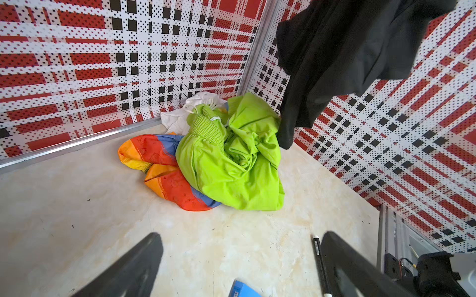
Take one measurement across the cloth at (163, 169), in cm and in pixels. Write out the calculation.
Physical size ≈ 18.9 cm
Opposite edges: (144, 135), (186, 210)
Size in pixels = √((186 − 144)² + (210 − 135)²) = 86 px
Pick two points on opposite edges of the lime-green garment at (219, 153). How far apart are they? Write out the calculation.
Physical size ≈ 22.3 cm
Opposite edges: (175, 156), (279, 150)
Size in pixels = √((279 − 175)² + (156 − 150)²) = 104 px
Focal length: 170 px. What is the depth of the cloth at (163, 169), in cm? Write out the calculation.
Distance from the camera = focal length × physical size / size in pixels = 170 × 18.9 / 86 = 37.4 cm
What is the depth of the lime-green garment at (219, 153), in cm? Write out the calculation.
Distance from the camera = focal length × physical size / size in pixels = 170 × 22.3 / 104 = 36.5 cm
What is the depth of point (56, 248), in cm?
26.8
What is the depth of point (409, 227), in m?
0.592
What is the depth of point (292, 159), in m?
0.630
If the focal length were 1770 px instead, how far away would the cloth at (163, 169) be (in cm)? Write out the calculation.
Distance from the camera = focal length × physical size / size in pixels = 1770 × 18.9 / 86 = 389.0 cm
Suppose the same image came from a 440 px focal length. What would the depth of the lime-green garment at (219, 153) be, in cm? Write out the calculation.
Distance from the camera = focal length × physical size / size in pixels = 440 × 22.3 / 104 = 94.3 cm
